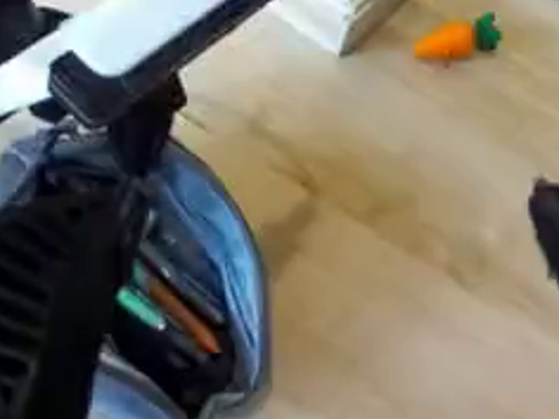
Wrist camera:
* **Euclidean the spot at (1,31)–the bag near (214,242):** 7.3 inches
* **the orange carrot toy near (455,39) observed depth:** 27.5 inches
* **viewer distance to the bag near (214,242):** 20.9 inches
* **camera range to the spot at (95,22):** 12.4 inches
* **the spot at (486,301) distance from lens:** 24.1 inches
